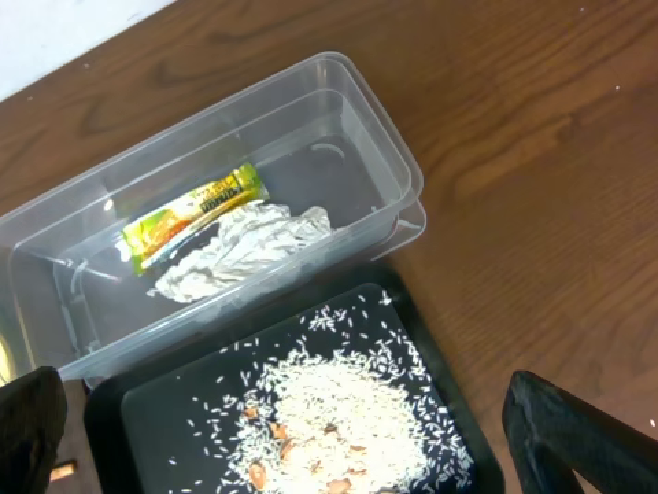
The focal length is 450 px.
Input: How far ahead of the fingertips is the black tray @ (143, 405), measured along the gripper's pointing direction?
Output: About 21.3 cm
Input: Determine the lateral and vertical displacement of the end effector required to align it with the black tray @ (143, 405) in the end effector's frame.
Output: 11.6 cm left, 20.9 cm down
